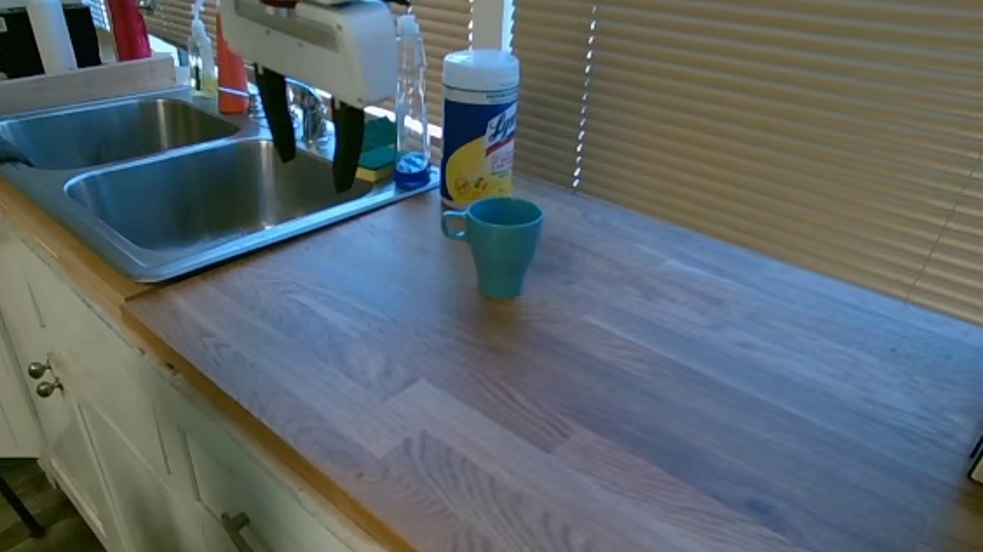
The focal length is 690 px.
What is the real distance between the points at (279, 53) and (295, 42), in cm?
2.9
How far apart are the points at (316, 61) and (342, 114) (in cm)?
4.5
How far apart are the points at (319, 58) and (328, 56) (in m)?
0.012
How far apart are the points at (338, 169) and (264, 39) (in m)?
0.127
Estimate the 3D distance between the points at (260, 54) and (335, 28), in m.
0.117
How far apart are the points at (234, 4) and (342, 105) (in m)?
0.146
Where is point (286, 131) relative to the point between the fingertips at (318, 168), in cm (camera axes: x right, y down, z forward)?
-3.1, -3.6, 0.4
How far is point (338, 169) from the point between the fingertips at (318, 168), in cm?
5.2
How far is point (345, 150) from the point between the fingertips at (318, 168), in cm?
6.7
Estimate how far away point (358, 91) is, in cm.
53.1
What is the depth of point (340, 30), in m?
0.514
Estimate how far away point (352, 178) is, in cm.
62.8
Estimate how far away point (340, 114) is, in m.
0.574
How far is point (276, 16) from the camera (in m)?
0.571
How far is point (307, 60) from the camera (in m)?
0.562
